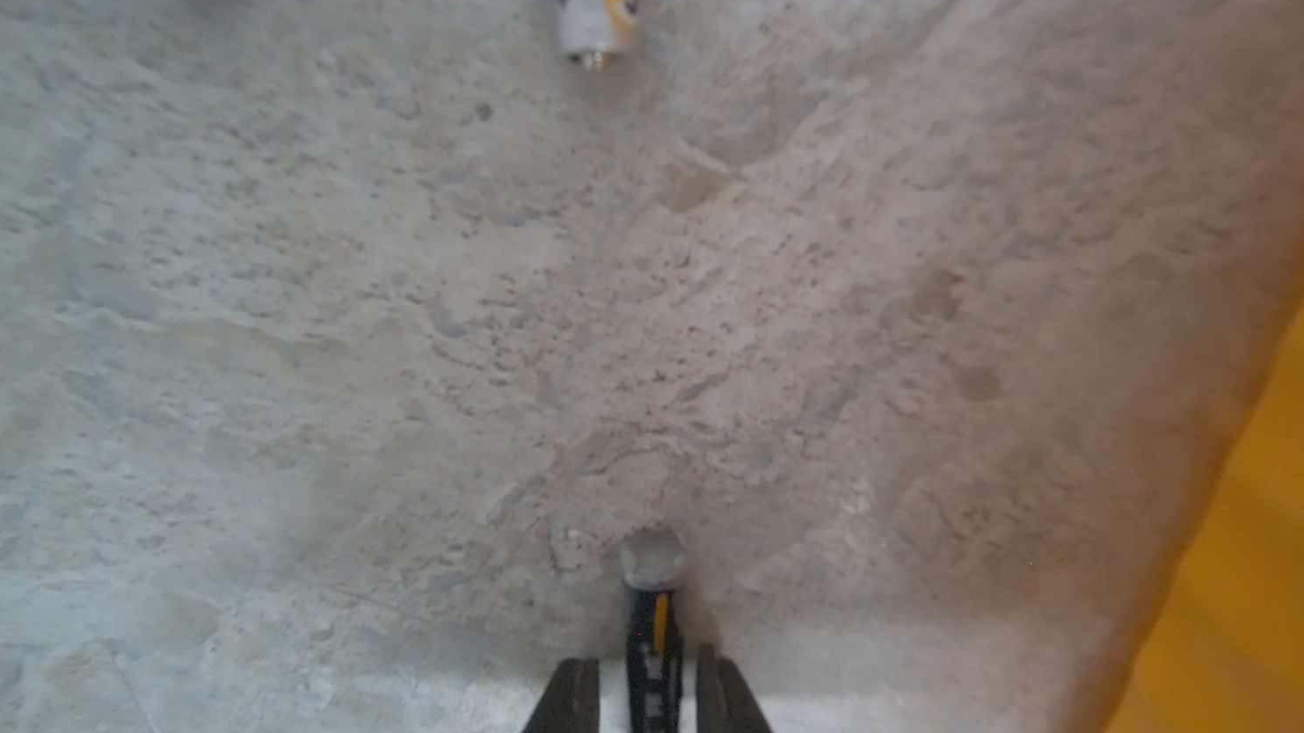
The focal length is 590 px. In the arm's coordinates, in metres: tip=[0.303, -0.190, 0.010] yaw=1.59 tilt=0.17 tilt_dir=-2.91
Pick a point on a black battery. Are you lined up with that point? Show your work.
Black battery: at (652, 613)
Spot straight below the gripper: (654, 673)
Error right in the picture ≈ 0.000 m
Error up in the picture ≈ 0.016 m
Picture right, in the arm's axes = (cos(yaw), sin(yaw)) = (cos(1.59), sin(1.59)) = (-0.019, 1.000)
Picture up, in the arm's axes = (-sin(yaw), cos(yaw)) = (-1.000, -0.019)
Move = error right · picture right + error up · picture up = 0.000 · (-0.019, 1.000) + 0.016 · (-1.000, -0.019) = (-0.016, 0.000) m
New position = tip + move = (0.303, -0.190) + (-0.016, 0.000) = (0.287, -0.190) m
Length of the move = √((-0.016)² + 0.000²) = 0.016 m
Lined up (within 0.02 m)? 0.016 < 0.02, so yes
